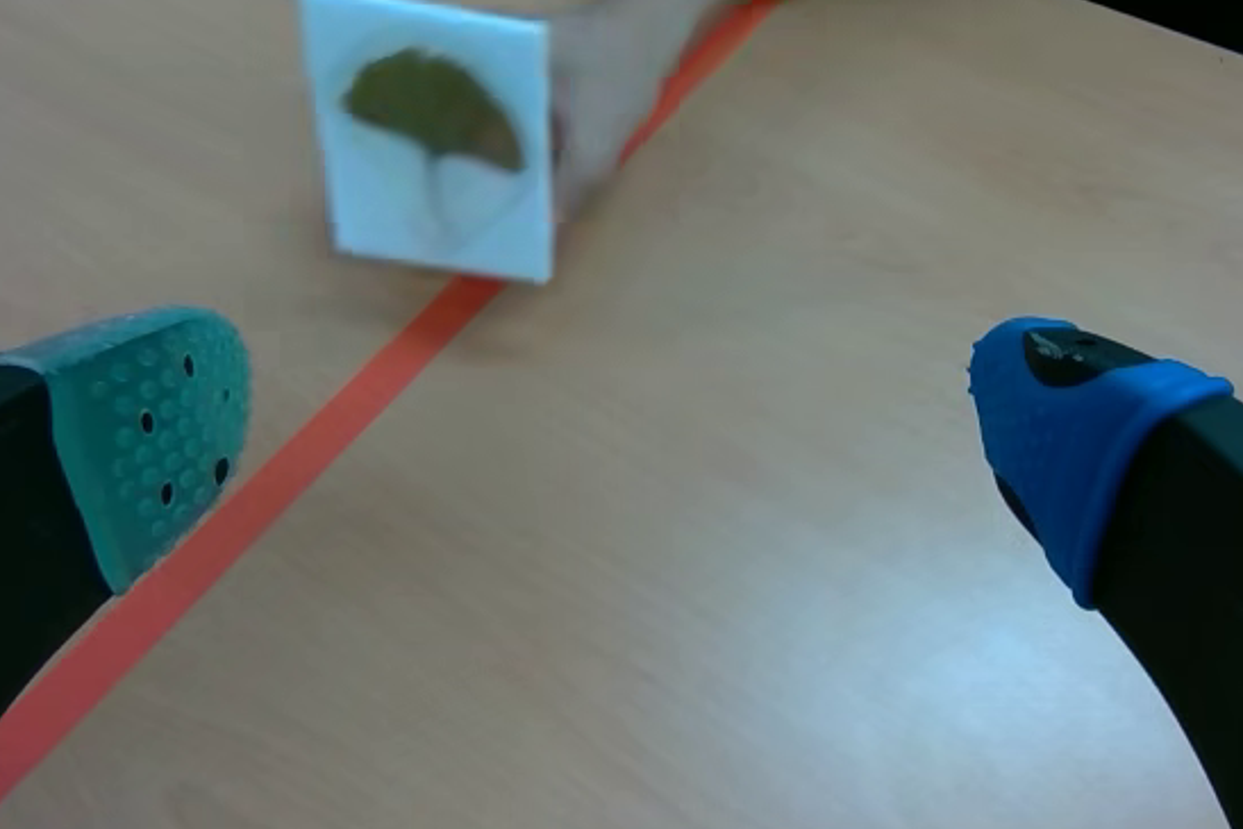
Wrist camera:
Measure the width of the white card from the image. In centimeters, please.

~9 cm

